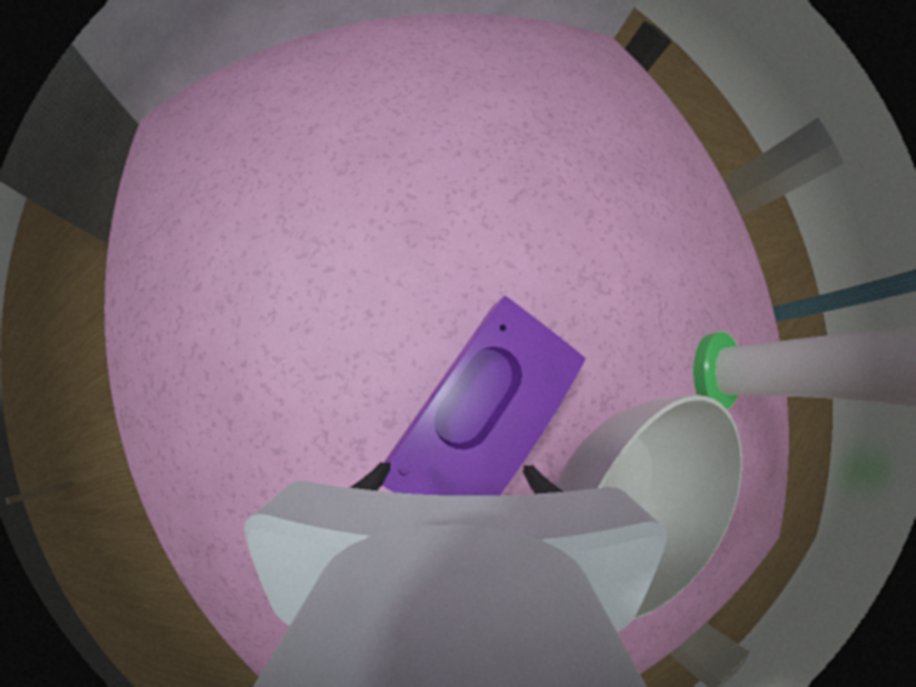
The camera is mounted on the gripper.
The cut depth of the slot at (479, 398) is 0.022 metres.
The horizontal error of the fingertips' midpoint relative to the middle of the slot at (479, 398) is 0.036 metres.
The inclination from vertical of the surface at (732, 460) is 2°.
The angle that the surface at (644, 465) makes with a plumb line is 88°.
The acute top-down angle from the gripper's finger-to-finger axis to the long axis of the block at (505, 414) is 56°.
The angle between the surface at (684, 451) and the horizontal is 63°.
